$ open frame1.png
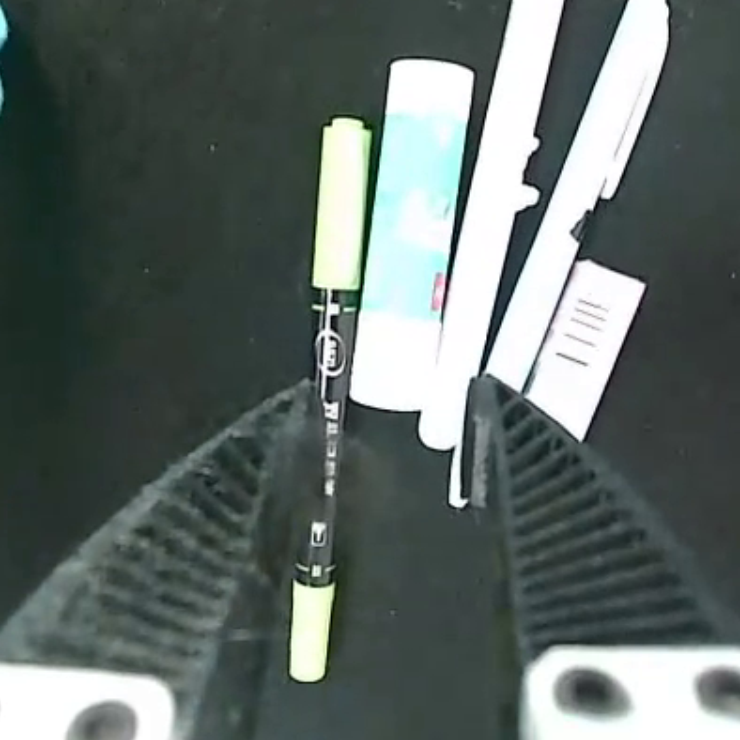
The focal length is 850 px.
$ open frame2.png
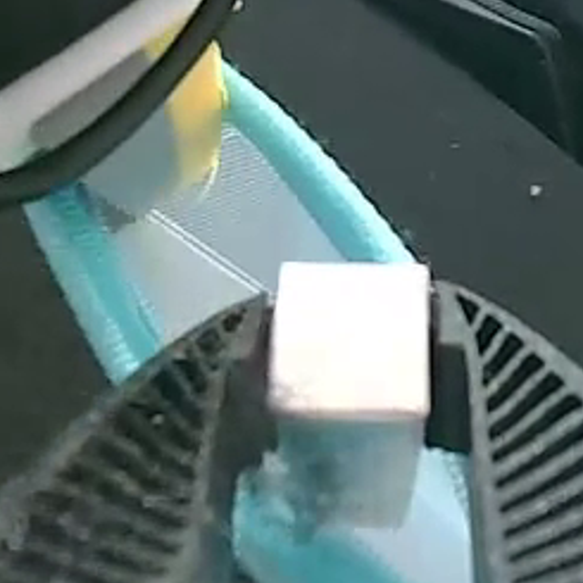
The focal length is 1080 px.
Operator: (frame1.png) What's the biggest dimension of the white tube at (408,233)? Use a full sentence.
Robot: The longest side of the white tube at (408,233) is approximately 3.3 inches.
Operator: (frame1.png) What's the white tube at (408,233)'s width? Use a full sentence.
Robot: To grasp the white tube at (408,233), the gripper must open about 0.8 inches.
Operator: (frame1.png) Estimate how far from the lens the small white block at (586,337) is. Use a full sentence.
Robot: The small white block at (586,337) lies at roughly 8.6 inches from the camera.
